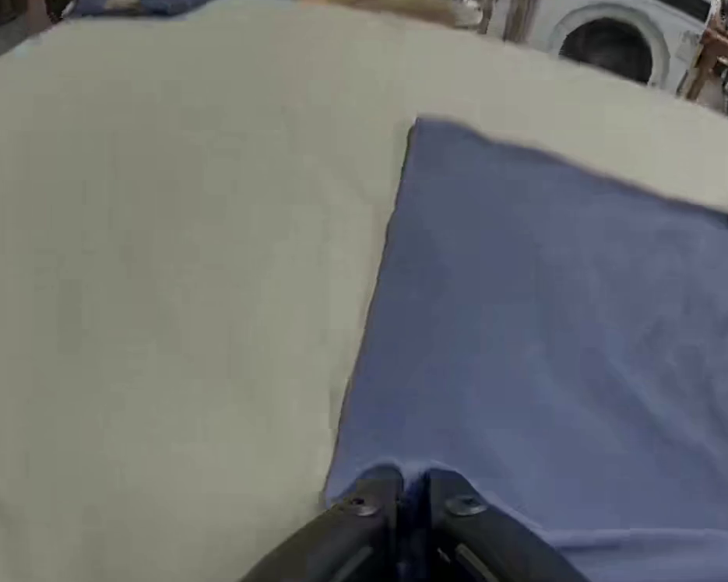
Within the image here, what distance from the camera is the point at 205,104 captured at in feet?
1.403

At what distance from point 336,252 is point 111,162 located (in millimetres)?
228

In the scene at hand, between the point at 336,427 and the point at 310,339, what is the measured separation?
56 mm

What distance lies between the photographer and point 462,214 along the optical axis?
0.338m

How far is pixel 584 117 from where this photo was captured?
55.8 centimetres

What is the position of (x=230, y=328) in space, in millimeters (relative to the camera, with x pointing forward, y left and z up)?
(252, 78, -22)

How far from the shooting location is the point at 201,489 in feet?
0.624

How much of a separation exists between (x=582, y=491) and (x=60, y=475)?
272mm

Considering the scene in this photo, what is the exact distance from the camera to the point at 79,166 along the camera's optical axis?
337 mm

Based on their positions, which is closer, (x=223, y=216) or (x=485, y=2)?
(x=223, y=216)

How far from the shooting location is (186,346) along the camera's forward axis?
0.787 feet

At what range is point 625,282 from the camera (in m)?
0.310

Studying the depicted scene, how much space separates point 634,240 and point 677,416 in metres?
0.175

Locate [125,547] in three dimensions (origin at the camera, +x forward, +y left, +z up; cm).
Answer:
(16.6, 11.2, -11.8)

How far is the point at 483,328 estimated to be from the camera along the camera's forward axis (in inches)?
10.61

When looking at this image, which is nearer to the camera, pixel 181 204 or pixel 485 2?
pixel 181 204

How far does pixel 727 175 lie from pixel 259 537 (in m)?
0.786

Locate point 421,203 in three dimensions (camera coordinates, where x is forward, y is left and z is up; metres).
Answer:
(0.342, -0.045, 0.069)

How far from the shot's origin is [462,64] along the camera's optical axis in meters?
0.627

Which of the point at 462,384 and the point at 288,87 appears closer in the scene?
the point at 462,384

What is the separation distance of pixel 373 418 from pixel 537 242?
19.7 cm

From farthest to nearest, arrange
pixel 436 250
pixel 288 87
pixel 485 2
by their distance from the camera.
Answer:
pixel 485 2, pixel 288 87, pixel 436 250

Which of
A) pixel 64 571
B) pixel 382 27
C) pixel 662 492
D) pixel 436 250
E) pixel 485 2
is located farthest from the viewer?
pixel 485 2
